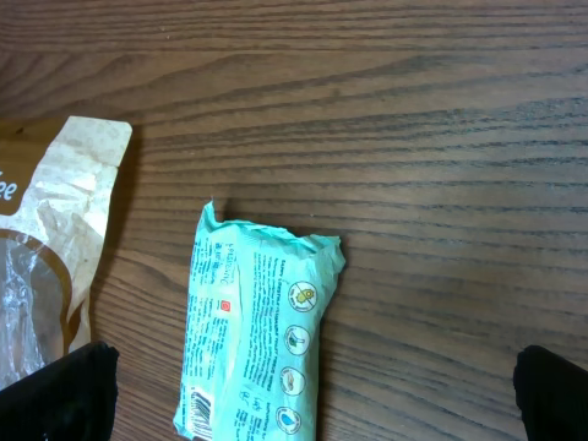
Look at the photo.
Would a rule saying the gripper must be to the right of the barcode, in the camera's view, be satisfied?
yes

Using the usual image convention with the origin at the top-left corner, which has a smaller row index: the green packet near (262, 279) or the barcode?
the green packet

